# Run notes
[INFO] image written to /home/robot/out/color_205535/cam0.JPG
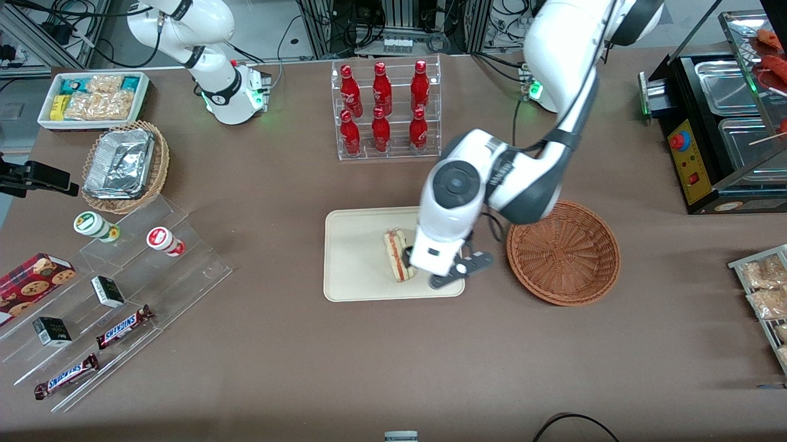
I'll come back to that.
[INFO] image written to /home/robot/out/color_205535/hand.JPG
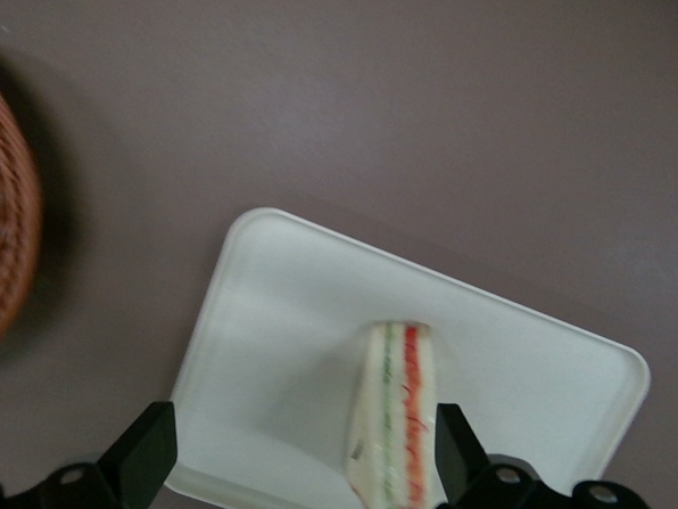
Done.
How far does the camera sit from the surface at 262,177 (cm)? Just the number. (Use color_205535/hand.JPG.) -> 35.3
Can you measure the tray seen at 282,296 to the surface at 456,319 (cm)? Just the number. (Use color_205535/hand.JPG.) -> 14.8
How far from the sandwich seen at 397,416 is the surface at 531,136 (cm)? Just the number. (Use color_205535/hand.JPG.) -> 24.1
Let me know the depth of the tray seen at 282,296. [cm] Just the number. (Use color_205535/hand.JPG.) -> 36.6
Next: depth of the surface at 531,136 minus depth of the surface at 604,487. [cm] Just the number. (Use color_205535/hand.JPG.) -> 25.6
